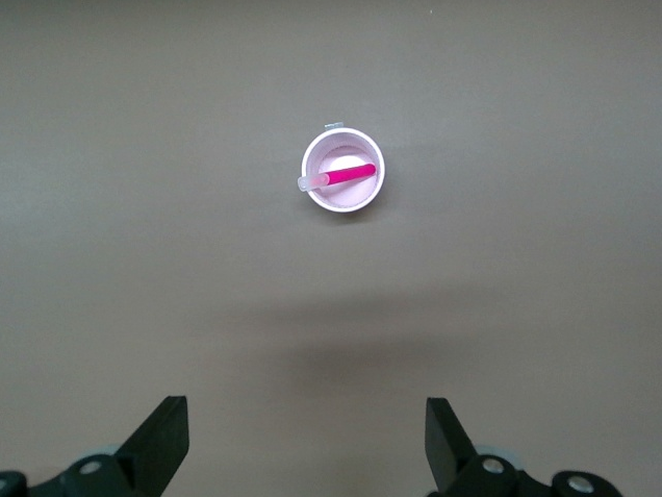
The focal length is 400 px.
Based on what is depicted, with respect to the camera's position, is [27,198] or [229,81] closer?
[229,81]

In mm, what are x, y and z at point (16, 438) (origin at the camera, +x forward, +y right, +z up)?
(606, -475, -286)

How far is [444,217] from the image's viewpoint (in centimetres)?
52.2

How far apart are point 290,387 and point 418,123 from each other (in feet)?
1.292

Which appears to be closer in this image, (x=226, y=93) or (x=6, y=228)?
(x=226, y=93)

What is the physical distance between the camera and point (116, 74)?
1.746 feet

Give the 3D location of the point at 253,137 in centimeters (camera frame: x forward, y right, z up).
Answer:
(52.8, -10.1, 14.5)

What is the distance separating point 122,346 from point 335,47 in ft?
1.648

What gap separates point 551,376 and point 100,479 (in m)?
0.573

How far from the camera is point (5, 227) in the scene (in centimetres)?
56.8

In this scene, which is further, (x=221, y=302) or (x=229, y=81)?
(x=221, y=302)

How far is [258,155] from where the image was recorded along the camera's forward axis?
53.1 cm

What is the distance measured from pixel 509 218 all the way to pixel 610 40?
0.788 ft

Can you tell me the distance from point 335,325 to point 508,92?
0.371m

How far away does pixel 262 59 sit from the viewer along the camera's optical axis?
0.516 metres

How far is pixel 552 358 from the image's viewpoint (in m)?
0.532

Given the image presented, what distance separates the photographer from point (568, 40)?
48.7 cm

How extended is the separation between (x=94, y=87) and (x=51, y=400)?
1.492 ft

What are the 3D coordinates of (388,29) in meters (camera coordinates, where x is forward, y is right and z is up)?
(0.501, 0.072, 0.272)

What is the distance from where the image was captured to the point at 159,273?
55.9 cm

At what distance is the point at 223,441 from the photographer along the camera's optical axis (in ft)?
1.905
